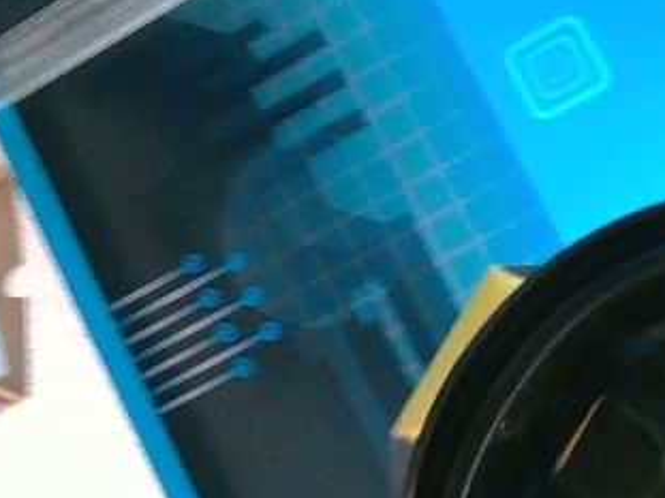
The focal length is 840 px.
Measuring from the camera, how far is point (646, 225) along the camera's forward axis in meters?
0.10

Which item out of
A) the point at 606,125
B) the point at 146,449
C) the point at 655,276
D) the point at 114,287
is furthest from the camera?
the point at 114,287

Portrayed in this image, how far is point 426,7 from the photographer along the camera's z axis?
78.3 cm

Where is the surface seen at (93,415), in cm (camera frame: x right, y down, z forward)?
(-19.3, 13.7, 70.2)

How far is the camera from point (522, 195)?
74.0 cm

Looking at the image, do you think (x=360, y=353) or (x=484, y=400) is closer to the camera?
(x=484, y=400)

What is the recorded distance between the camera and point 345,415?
2.511 ft

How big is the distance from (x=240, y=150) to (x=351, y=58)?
0.14 meters

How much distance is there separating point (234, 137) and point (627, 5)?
38.1cm

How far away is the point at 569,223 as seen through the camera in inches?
28.54

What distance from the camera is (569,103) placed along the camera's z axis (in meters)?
0.74

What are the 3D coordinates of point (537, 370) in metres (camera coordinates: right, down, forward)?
(0.027, 0.016, 0.106)

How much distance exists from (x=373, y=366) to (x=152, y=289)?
22.8 centimetres

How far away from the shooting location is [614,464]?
110mm

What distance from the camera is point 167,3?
0.84m

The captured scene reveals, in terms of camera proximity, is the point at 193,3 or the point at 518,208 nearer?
the point at 518,208

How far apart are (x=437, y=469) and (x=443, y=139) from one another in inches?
26.64

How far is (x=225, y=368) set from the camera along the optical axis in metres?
0.80

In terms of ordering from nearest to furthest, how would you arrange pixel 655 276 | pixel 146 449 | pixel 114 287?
pixel 655 276 < pixel 146 449 < pixel 114 287

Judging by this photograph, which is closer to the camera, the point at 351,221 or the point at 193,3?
the point at 351,221

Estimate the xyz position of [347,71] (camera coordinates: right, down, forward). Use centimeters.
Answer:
(1.6, -16.4, 79.9)

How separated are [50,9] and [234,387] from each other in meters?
0.40
